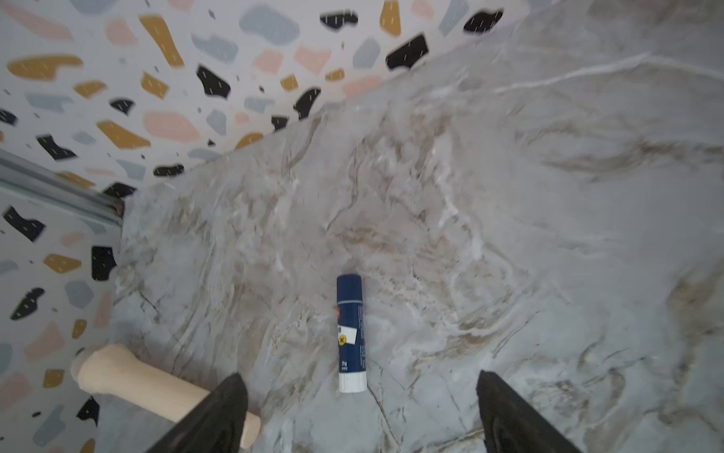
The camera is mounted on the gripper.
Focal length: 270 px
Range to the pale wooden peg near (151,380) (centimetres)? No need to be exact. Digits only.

27

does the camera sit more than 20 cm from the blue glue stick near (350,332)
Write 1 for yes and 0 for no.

1

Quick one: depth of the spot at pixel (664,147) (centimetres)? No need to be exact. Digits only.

24

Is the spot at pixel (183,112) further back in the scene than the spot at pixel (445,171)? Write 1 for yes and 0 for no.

1

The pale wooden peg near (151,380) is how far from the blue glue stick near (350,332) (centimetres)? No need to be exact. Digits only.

22

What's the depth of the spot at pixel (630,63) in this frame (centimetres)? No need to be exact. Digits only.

28

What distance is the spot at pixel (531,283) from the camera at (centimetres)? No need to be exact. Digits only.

23

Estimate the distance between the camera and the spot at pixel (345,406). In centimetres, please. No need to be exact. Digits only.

24

